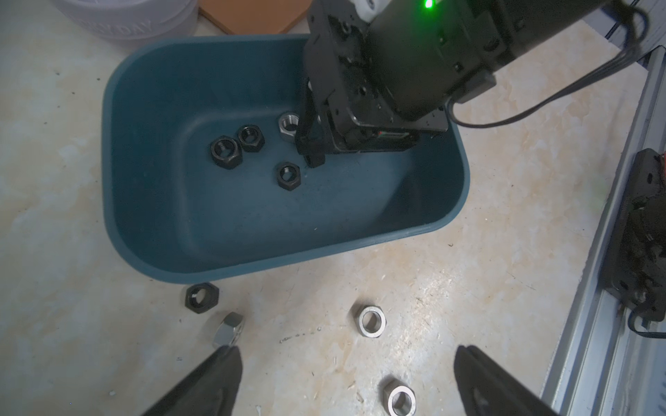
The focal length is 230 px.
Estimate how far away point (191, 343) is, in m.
0.178
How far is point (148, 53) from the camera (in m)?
0.159
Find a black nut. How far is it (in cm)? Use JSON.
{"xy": [225, 150], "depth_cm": 21.2}
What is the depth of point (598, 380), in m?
0.224
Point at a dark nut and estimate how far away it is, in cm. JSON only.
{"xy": [250, 136], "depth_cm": 22.1}
